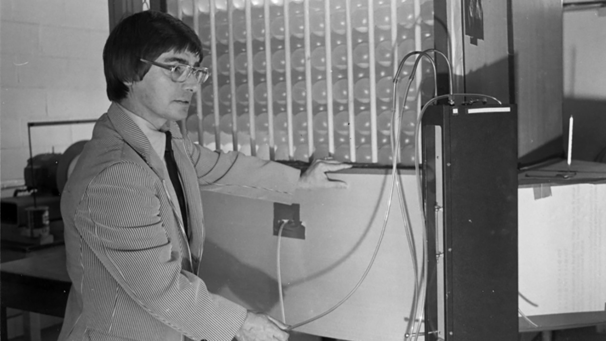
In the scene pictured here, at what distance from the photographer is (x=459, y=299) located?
120 centimetres

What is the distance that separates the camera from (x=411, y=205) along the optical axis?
1473 mm

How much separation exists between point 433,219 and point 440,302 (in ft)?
0.57

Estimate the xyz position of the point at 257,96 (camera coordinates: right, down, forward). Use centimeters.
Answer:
(-12, -20, 166)

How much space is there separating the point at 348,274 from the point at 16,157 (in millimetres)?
2156

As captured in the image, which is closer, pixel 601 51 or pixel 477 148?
pixel 477 148

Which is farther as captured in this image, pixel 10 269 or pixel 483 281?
pixel 10 269

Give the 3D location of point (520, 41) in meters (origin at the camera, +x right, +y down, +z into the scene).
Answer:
(0.62, -0.37, 1.75)

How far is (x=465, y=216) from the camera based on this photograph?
119cm

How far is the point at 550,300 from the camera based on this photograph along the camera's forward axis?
4.99ft

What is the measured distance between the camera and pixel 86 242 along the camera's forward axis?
1246mm

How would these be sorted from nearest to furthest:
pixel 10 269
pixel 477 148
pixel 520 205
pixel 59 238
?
pixel 477 148
pixel 520 205
pixel 10 269
pixel 59 238

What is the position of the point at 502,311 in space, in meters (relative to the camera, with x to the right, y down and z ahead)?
(0.41, 0.29, 1.24)

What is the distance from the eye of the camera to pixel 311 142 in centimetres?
160

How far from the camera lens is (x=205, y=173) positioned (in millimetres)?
1604

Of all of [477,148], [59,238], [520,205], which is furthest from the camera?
[59,238]

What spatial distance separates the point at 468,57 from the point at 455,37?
61mm

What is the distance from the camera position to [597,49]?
2180 millimetres

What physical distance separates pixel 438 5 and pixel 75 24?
2.46 meters

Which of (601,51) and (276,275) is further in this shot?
(601,51)

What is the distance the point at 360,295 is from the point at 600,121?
125cm

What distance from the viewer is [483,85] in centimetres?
151

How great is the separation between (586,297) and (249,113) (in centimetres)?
99
